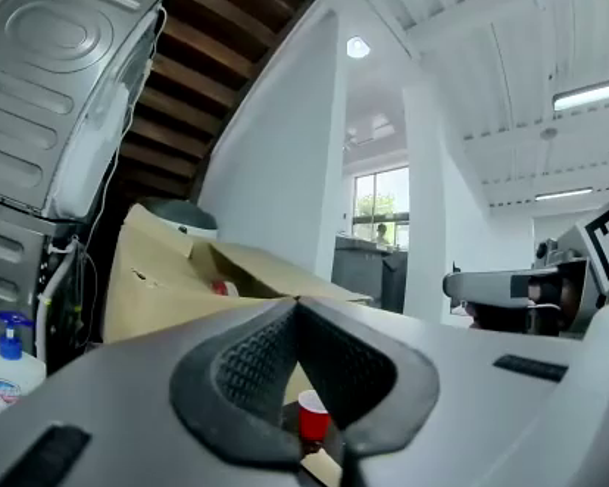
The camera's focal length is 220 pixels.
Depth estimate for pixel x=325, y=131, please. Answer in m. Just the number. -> 0.874
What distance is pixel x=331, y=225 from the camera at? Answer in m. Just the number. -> 0.866
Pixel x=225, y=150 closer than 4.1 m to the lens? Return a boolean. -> True
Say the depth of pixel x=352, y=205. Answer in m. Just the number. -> 5.278
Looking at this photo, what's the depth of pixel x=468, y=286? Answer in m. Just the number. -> 0.183
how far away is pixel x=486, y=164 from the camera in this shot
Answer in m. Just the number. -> 2.955
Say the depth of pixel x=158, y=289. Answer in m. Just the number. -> 0.295
